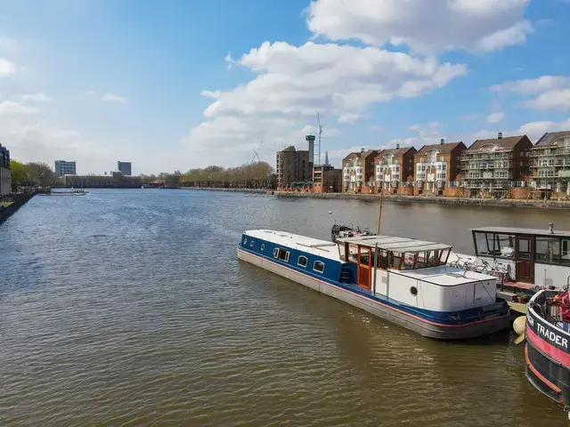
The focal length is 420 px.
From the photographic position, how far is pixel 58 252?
1523 inches

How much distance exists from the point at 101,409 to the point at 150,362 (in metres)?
3.05

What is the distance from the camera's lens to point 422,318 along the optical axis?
1741cm

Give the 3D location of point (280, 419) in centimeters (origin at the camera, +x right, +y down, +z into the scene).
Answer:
(-14, 594, 1195)

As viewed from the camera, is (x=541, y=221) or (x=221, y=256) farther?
(x=541, y=221)

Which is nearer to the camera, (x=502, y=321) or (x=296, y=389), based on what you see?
(x=296, y=389)

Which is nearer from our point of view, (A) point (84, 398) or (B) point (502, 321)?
(A) point (84, 398)

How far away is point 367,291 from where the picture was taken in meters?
20.6

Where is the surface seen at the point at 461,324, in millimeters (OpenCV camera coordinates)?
(7146, 4482, 16781)

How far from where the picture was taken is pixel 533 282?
19.5m

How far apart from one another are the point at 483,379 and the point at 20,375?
1591 cm

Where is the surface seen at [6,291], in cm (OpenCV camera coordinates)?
(-1647, 461, 2456)

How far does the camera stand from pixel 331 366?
15.2 meters

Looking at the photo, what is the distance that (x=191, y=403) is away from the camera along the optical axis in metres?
12.7

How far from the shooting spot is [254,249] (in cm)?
3219

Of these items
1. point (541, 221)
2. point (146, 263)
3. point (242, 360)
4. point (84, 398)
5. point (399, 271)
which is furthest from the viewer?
point (541, 221)

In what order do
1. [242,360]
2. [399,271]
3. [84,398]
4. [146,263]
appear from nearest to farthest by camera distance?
[84,398], [242,360], [399,271], [146,263]

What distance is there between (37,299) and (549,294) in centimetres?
2485

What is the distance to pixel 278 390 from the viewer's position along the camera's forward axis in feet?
44.2

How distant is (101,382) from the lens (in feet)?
45.5

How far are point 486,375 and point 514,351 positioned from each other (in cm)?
263

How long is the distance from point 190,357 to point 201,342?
4.71 ft

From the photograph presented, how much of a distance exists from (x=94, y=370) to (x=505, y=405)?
44.6ft
